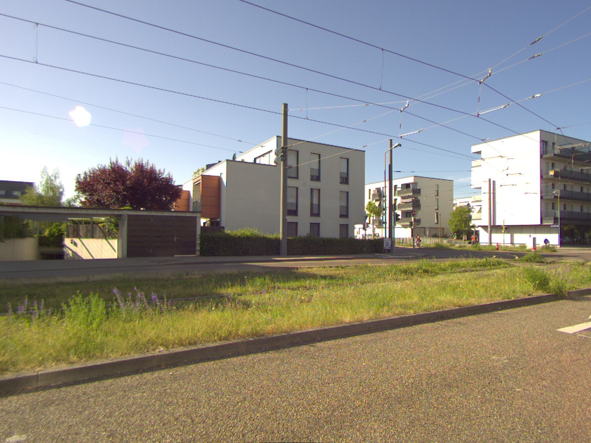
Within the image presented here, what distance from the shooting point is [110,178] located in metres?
26.7

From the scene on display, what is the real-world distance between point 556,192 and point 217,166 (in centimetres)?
5354

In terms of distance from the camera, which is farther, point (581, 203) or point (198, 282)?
point (581, 203)

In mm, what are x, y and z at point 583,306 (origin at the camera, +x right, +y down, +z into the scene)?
(5587, 1589, 7129)

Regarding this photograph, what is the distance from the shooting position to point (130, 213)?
794 inches

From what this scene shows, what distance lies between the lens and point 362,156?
34208 mm

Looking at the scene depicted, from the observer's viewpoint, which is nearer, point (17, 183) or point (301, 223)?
point (301, 223)

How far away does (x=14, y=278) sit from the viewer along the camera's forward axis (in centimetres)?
996

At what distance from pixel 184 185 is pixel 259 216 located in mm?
14104

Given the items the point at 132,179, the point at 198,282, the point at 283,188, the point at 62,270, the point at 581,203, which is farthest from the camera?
the point at 581,203

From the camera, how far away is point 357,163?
33.8 metres

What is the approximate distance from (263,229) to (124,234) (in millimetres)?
10961

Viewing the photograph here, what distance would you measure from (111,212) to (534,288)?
69.0 ft

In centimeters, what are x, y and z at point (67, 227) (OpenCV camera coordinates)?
(-1820, 42, 2880)

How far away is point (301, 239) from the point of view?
25694mm

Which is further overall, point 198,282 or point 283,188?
point 283,188

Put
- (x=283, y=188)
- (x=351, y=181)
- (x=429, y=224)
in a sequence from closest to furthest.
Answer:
(x=283, y=188) → (x=351, y=181) → (x=429, y=224)

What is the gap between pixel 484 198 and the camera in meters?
60.3

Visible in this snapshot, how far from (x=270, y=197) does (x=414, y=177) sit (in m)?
54.4

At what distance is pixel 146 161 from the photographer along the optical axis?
1116 inches

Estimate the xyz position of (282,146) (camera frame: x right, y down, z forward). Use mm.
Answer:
(-901, -4876, 24623)

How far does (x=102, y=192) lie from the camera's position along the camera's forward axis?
26761 mm

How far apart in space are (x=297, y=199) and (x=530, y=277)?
22.5 m
